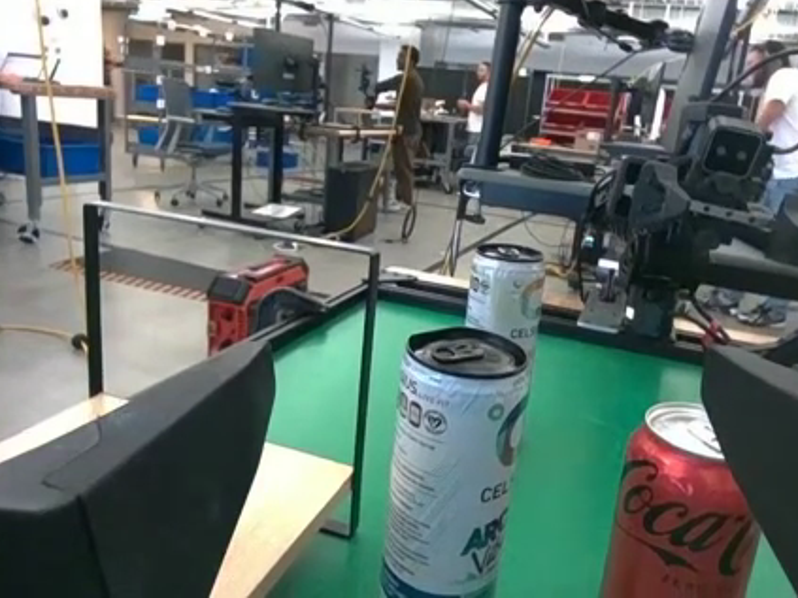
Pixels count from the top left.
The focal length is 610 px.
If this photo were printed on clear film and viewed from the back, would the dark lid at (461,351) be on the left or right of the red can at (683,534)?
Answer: right
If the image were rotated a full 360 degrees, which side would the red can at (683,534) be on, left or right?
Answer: right
